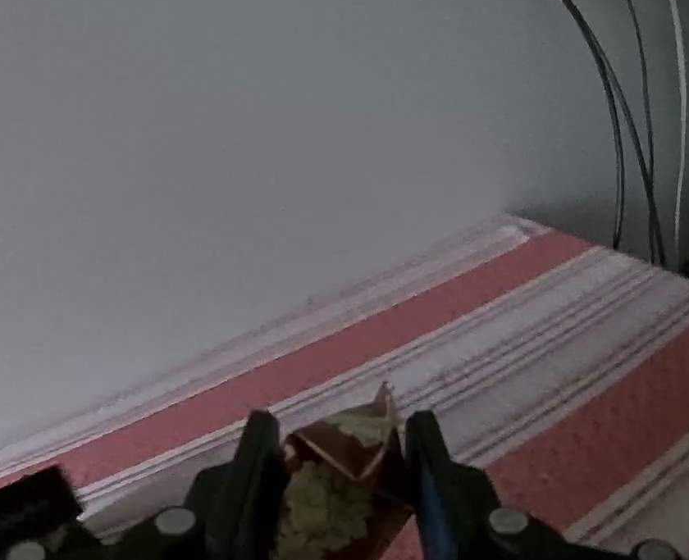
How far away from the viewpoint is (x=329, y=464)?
3.98 inches

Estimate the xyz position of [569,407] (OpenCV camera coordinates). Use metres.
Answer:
(0.112, 0.063, 0.229)

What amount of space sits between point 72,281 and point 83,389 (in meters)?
0.091

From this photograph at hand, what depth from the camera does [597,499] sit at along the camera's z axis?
0.178m

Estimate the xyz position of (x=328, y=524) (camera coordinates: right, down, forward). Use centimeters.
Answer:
(-0.3, 4.9, 9.3)

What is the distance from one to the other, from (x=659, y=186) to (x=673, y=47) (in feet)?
0.627

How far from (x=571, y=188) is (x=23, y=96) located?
509 mm

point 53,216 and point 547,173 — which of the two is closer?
point 53,216

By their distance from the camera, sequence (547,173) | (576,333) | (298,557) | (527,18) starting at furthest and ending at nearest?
(547,173)
(527,18)
(576,333)
(298,557)

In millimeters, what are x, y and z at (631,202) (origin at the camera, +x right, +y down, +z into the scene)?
(341, -96, 531)

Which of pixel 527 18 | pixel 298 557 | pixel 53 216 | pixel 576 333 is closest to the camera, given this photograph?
pixel 298 557

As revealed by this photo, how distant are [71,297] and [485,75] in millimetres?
391

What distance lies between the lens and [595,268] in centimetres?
33.4

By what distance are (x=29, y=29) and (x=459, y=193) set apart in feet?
1.232

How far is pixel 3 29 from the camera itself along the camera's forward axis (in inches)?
10.15

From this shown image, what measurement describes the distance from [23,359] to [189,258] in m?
0.157

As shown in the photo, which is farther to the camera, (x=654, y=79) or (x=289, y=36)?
(x=654, y=79)

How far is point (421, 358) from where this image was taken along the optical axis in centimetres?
30.7

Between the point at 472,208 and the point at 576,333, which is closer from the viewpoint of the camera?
the point at 576,333

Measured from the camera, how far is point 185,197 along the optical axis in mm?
351

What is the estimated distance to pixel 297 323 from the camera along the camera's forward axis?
39.3 cm

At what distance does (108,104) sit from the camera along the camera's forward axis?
1.011ft

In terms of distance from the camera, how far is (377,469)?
0.334 ft
